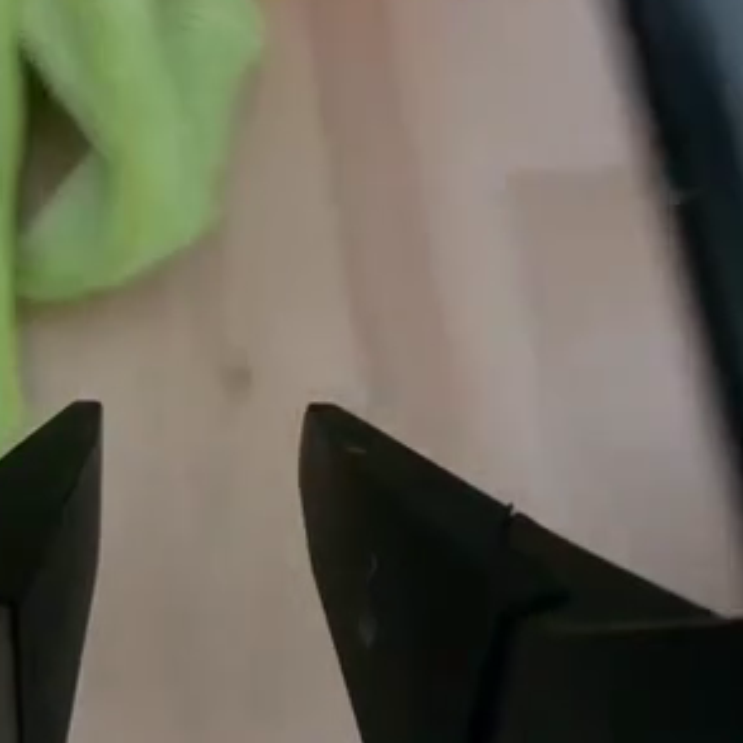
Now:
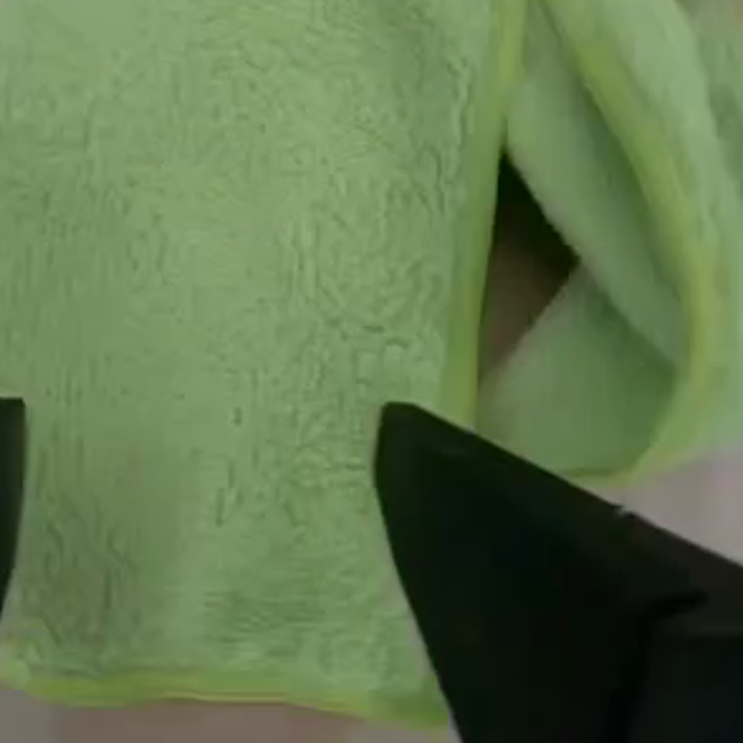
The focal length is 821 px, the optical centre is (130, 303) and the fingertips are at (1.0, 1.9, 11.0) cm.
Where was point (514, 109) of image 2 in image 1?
[24, 5]
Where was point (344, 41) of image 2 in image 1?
out of view
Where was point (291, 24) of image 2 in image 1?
out of view
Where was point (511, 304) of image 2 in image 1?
[49, 164]
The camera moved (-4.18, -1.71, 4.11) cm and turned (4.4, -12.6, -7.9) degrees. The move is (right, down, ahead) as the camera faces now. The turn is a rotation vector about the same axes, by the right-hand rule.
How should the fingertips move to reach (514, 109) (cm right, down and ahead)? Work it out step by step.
In image 1: (24, 5)
Lens distortion: small
Without the rotation = (24, 5) rotated by (-4.4, 12.6, 7.9) degrees = (242, 75)
Disparity in x = 242 - 514 = -272 px
Pixels from centre = 242 - 130 = 112 px
Depth = (focal length * move right - pixels from centre * move ahead) / disparity = (821 * (-4.18) - 112 * 4.11) / (-272) = (-3431.78 - 460.32) / (-272) = -3892.1 / (-272) = 14.3 cm
Right of the camera = (x - centre x) * depth / focal length = (514 - 130) * 14.3 / 821 = 6.7 cm
Down from the camera = (y - centre y) * depth / focal length = (109 - 303) * 14.3 / 821 = -3.4 cm
From the fingertips = (right, down, depth) - fingertips = (6.7, -3.4, 14.3) - (1.0, 1.9, 11.0) = (5.7, -5.3, 3.3) cm
Between the fingers? no
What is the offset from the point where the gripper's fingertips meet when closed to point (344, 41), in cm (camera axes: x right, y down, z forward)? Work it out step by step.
In image 1: out of view, so can't triangulate
Estimated depth ~ 14.6 cm
Right of the camera = (x - centre x) * depth / focal length = (344 - 130) * 14.6 / 821 = 3.8 cm
Down from the camera = (y - centre y) * depth / focal length = (41 - 303) * 14.6 / 821 = -4.7 cm
From the fingertips = (right, down, depth) - fingertips = (3.8, -4.7, 14.6) - (1.0, 1.9, 11.0) = (2.8, -6.6, 3.6) cm
Between the fingers? no
